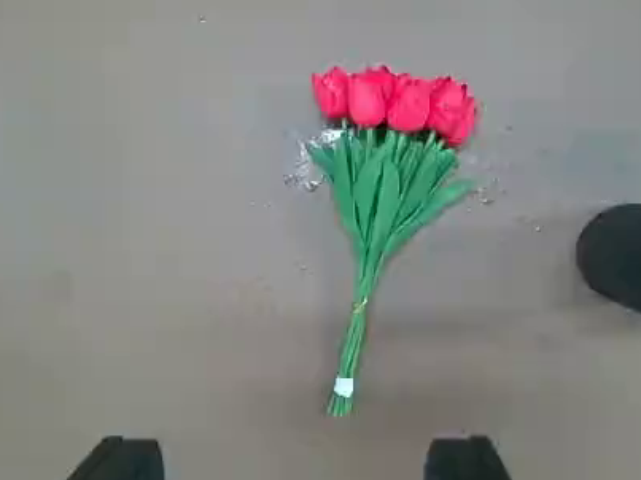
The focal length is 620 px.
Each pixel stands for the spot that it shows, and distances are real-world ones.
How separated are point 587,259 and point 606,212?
0.051 metres

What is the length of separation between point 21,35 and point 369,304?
1.462ft

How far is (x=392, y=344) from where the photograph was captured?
2.028 ft

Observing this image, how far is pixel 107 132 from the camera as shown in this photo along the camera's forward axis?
632 mm

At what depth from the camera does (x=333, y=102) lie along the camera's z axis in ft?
1.908

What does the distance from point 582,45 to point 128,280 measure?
1.668 ft

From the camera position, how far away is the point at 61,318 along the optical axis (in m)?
0.645

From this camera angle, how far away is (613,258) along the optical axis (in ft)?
1.677

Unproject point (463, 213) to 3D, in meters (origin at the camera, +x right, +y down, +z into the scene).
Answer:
(0.142, -0.026, 0.606)

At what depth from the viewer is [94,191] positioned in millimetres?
636

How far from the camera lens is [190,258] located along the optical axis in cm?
63.1

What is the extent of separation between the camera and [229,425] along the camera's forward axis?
636 mm

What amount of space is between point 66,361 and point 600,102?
60.1 cm

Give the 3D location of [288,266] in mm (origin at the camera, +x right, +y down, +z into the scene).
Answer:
(-32, 27, 623)

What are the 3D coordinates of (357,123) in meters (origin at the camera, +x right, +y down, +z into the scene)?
(0.035, -0.110, 0.585)

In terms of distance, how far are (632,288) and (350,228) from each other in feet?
0.844

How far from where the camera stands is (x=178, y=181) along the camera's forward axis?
628mm

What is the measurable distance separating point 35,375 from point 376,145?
428 millimetres
